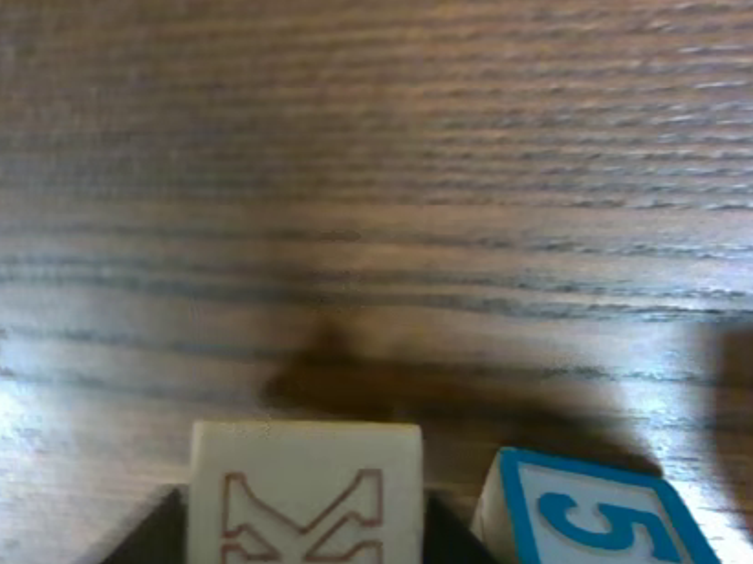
tip-to-block located at x=308, y=486 offset: 0.1cm right, 1.0cm up, 0.4cm back
